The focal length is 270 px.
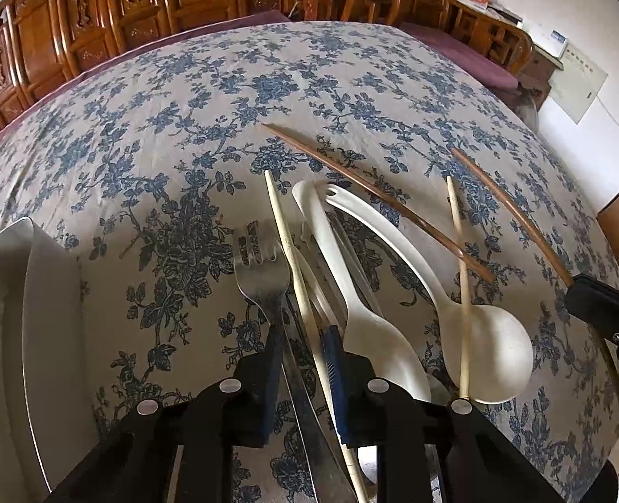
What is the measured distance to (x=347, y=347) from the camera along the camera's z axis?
0.119m

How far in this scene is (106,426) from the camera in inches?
3.88

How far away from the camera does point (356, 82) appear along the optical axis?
0.264 metres

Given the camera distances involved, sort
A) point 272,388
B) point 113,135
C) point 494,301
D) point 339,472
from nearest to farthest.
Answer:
point 272,388 → point 339,472 → point 494,301 → point 113,135

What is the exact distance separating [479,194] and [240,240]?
0.626 feet

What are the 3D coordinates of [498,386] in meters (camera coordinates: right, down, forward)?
(0.100, 0.069, 0.105)

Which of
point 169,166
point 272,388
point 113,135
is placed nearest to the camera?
point 272,388

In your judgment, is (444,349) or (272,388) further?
(444,349)

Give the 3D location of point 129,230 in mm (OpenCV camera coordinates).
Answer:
(-123, -16, 159)

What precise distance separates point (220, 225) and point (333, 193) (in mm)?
73

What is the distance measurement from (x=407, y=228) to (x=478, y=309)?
6.9 cm

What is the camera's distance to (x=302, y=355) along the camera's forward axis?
13.1 cm

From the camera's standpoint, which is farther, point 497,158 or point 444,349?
point 497,158

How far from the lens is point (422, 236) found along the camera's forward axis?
0.169 meters

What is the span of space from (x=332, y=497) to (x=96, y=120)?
41.3 centimetres

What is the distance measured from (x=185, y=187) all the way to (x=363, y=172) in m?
0.129

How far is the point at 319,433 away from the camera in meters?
0.112

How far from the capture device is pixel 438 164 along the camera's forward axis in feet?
0.676

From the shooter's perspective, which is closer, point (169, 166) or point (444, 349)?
point (444, 349)

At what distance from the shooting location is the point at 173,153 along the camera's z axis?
19.4cm

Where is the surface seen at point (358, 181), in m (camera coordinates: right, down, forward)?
(0.034, -0.048, 0.182)

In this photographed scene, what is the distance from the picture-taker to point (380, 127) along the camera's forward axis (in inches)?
8.76

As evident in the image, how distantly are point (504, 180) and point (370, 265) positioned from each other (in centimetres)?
18.0
